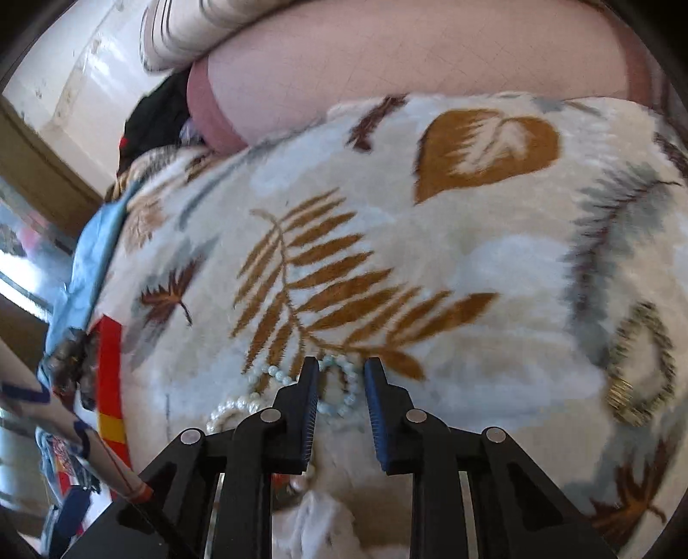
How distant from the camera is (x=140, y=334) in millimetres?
210

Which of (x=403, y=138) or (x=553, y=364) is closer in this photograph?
(x=553, y=364)

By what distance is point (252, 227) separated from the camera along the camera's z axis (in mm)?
205

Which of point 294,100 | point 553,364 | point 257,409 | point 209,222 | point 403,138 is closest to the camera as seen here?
point 553,364

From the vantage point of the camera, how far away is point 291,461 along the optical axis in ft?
0.213

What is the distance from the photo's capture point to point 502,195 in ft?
0.434

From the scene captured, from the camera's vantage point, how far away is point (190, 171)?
356 millimetres

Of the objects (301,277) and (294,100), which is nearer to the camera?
(301,277)

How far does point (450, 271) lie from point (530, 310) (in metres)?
0.046

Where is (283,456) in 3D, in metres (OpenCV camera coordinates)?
(-0.016, 0.046, 0.065)

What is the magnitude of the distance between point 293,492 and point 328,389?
60 millimetres

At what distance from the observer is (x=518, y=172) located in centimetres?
13.5

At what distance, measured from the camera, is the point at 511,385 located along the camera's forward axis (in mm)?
94

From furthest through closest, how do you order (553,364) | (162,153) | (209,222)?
(162,153) → (209,222) → (553,364)

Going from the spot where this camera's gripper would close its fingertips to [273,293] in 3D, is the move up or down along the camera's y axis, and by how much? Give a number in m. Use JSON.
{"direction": "up", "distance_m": 0.039}

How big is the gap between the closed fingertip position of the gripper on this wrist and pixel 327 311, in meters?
0.033

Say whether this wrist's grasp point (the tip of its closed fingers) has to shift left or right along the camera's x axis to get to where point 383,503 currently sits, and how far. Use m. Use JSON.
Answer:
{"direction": "right", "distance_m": 0.018}

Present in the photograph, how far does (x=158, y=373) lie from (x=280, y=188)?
0.191 metres

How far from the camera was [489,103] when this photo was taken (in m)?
0.185

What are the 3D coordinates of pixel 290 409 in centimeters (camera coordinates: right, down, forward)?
(-1.7, 3.9, 8.5)

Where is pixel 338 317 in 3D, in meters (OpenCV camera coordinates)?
(-0.001, 0.011, 0.140)

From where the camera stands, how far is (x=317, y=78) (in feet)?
0.824

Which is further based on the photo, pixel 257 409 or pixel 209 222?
pixel 209 222

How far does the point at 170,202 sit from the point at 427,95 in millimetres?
388

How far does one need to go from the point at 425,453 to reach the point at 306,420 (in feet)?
0.130

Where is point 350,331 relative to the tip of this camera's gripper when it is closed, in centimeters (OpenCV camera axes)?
(0.4, -1.9, 0.4)

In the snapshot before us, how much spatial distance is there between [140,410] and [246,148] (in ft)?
1.178
